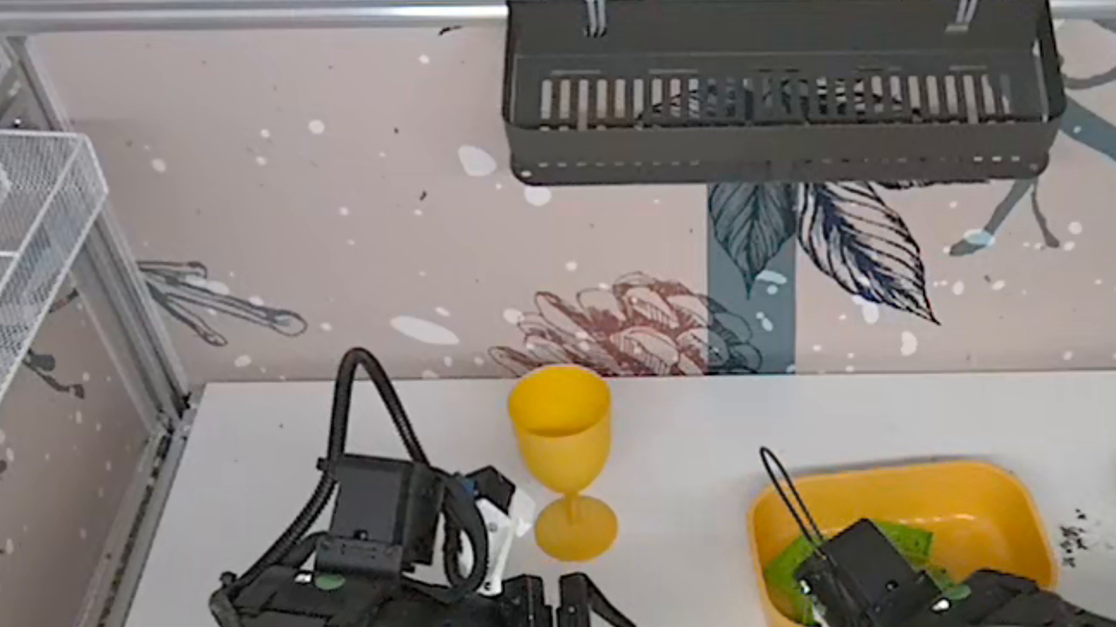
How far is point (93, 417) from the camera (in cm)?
117.8
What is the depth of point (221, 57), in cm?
104.1
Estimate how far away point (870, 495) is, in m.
1.13
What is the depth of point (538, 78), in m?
0.98
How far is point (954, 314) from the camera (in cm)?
124.2
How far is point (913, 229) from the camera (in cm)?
117.6
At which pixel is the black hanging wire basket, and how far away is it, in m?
(593, 97), 0.972 m
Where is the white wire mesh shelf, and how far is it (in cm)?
(16, 209), 94.9 cm
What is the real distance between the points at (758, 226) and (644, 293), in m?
0.13
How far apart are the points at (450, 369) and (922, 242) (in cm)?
49.1
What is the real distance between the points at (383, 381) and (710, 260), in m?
0.47
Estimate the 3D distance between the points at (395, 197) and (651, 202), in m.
0.23
